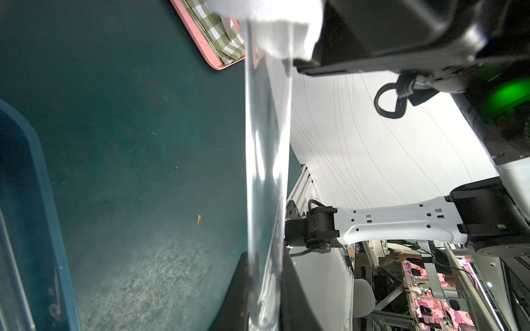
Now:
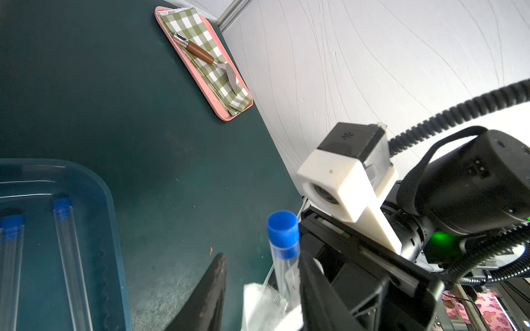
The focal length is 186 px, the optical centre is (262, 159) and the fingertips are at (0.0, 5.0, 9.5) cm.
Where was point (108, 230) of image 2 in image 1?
[36, 188]
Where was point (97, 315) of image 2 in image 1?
[38, 300]
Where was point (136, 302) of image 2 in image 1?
[100, 279]
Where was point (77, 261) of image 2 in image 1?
[3, 233]
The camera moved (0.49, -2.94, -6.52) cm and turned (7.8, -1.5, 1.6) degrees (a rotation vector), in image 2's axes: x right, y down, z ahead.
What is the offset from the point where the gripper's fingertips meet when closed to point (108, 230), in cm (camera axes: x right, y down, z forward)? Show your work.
Same point in image 1: (36, 188)
Lens distortion: small
Corrected for the turn = (36, 188) rotated by (-7.8, 1.5, -1.6) degrees = (42, 220)
Disparity in x = 42 - 108 = -66 px
Pixels from centre = 42 - 262 = -220 px
Depth = (focal length * move right - pixels from centre * move ahead) / disparity = (186 * 0.49 - (-220) * (-6.52)) / (-66) = (91.14 - 1434.4) / (-66) = -1343.26 / (-66) = 20.4 cm
Right of the camera ≈ -17.0 cm
Down from the camera ≈ 7.3 cm
From the fingertips = (right, down, depth) - fingertips = (-17.0, 7.3, 20.4) - (0.0, 5.0, 9.5) = (-17.0, 2.3, 10.9) cm
Would the fingertips close on that exact spot? no
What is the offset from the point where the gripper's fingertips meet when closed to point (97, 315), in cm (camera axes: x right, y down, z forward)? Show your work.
Same point in image 1: (38, 300)
Lens distortion: small
Corrected for the turn = (38, 300) rotated by (-7.8, 1.5, -1.6) degrees = (27, 346)
Disparity in x = 27 - 97 = -70 px
Pixels from centre = 27 - 262 = -235 px
Depth = (focal length * move right - pixels from centre * move ahead) / disparity = (186 * 0.49 - (-235) * (-6.52)) / (-70) = (91.14 - 1532.2) / (-70) = -1441.06 / (-70) = 20.6 cm
Right of the camera ≈ -18.3 cm
Down from the camera ≈ 16.3 cm
From the fingertips = (right, down, depth) - fingertips = (-18.3, 16.3, 20.6) - (0.0, 5.0, 9.5) = (-18.3, 11.3, 11.1) cm
Would the fingertips close on that exact spot? no
